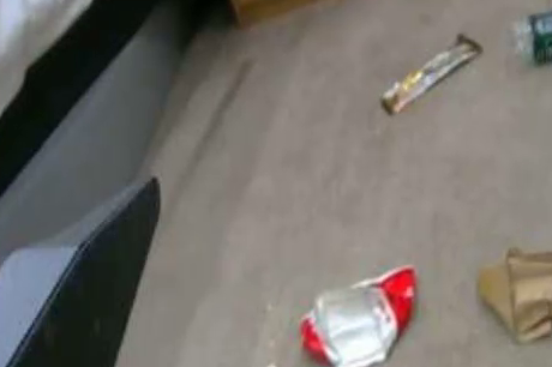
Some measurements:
the garbage seen at 351,330 end-to-end length (millimetres) ... 146
closest to lens, the long snack wrapper seen at 419,82 or the garbage seen at 351,330 ... garbage
